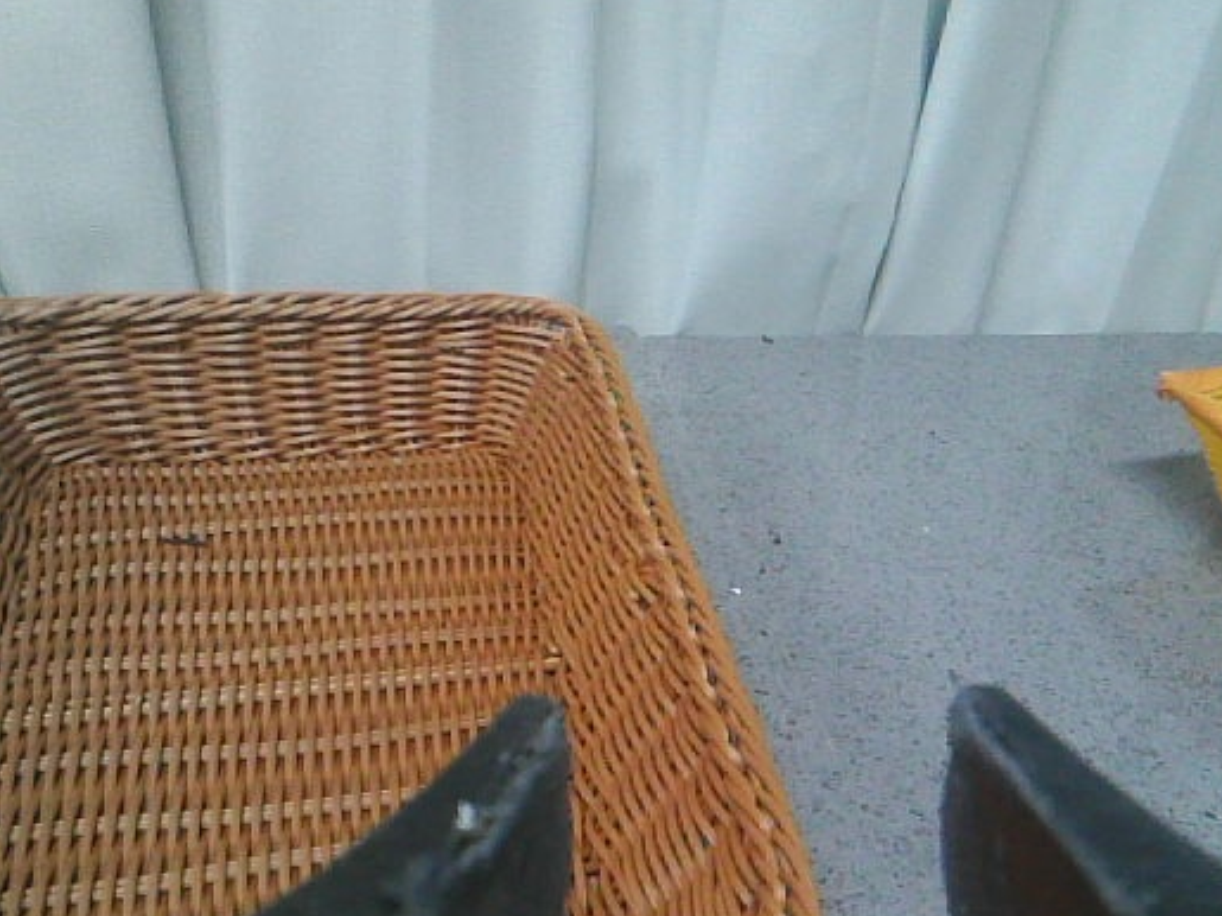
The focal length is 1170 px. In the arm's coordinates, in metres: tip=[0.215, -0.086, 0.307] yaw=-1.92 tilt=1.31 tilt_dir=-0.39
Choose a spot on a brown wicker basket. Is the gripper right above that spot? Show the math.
Brown wicker basket: pixel (309, 525)
Where the gripper would land: below the image
Gap right in the image ≈ -0.130 m
Gap up in the image ≈ 0.271 m
Image right, in the arm's axes = (cos(yaw), sin(yaw)) = (cos(-1.92), sin(-1.92)) = (-0.342, -0.940)
Image up, in the arm's axes = (-sin(yaw), cos(yaw)) = (0.940, -0.342)
Move = gap right × image right + gap up × image up = -0.130 × (-0.342, -0.940) + 0.271 × (0.940, -0.342) = (0.299, 0.030) m
Goal = tip + move = (0.215, -0.086) + (0.299, 0.030) = (0.514, -0.056) m
Length of the move = √(0.299² + 0.030²) = 0.301 m
Lined up (within 0.02 m)? 0.301 ≥ 0.02, so no
